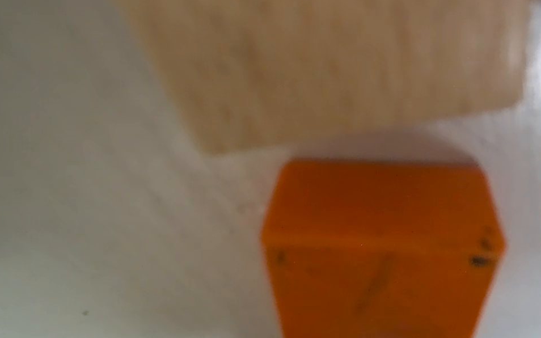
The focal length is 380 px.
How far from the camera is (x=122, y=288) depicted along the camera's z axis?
8.1 centimetres

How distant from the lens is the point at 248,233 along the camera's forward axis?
0.064m

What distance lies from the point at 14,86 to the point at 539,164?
0.217 feet

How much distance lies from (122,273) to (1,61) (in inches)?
1.52

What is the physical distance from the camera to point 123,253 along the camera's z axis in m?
0.074

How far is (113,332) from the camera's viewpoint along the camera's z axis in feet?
0.307

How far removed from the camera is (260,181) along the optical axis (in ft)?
0.185

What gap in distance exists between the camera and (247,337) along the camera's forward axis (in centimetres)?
8.6

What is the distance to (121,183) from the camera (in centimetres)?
6.2

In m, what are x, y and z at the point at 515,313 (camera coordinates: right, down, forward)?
(0.047, 0.026, 0.063)

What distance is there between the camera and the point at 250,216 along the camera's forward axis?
62 millimetres

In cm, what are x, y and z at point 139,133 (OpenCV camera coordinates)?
(-1.6, -0.4, 5.6)

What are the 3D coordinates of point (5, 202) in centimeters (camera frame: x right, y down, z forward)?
(-3.8, 0.5, 7.0)

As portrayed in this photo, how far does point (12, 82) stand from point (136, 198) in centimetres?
1.9

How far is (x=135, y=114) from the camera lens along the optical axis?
0.054 meters
